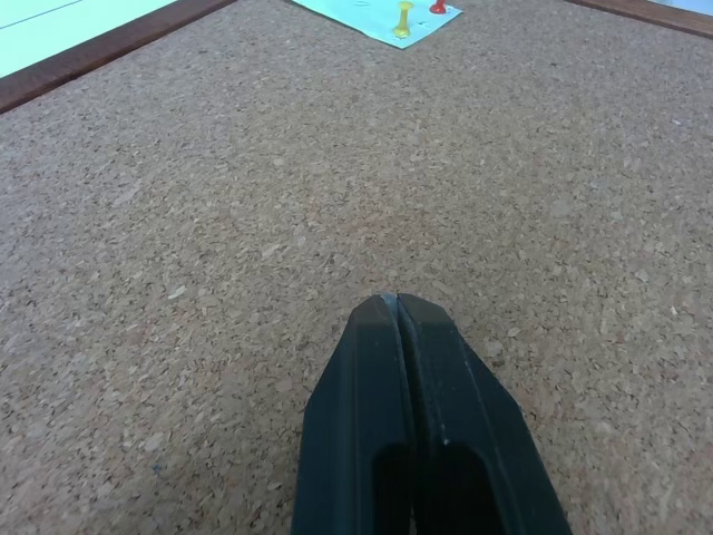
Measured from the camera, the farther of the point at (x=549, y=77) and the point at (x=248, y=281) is the point at (x=549, y=77).
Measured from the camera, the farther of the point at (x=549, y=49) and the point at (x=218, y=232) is the point at (x=549, y=49).
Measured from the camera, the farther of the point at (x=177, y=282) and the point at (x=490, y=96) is the point at (x=490, y=96).
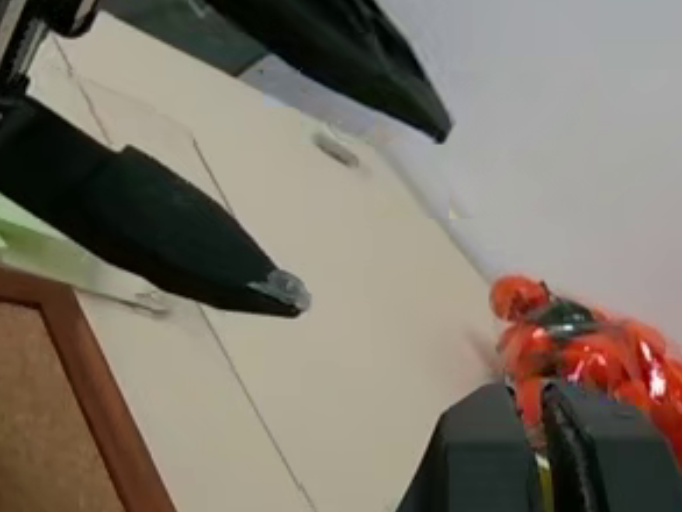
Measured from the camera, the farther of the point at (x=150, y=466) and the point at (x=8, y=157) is the point at (x=150, y=466).
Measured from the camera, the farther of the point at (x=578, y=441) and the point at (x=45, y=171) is the point at (x=45, y=171).
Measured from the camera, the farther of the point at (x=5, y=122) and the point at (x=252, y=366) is the point at (x=252, y=366).
